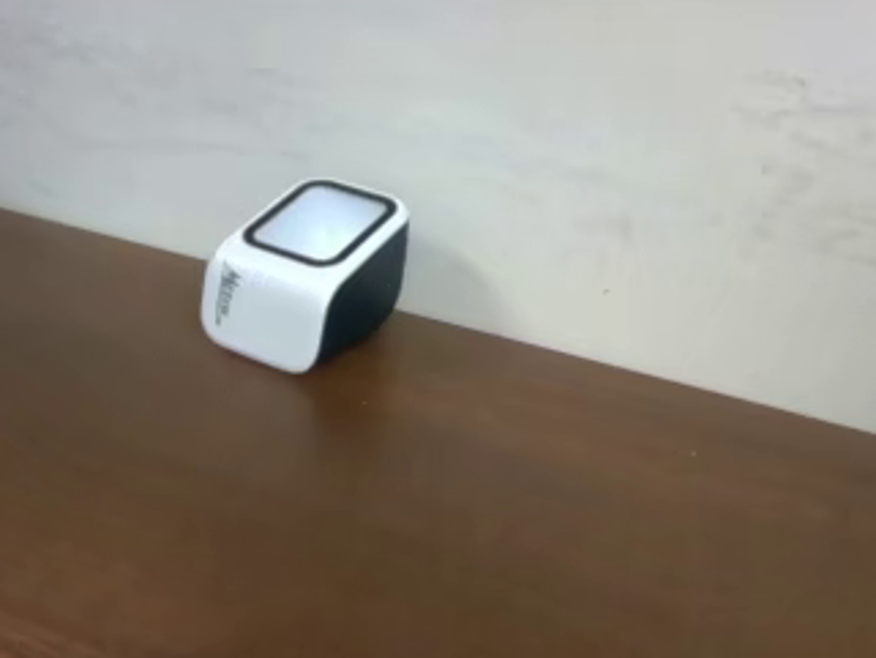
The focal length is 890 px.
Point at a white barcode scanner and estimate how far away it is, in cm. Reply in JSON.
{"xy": [301, 288], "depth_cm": 52.5}
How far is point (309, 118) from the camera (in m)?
0.626
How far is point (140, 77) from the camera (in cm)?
64.6
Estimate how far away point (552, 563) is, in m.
0.423
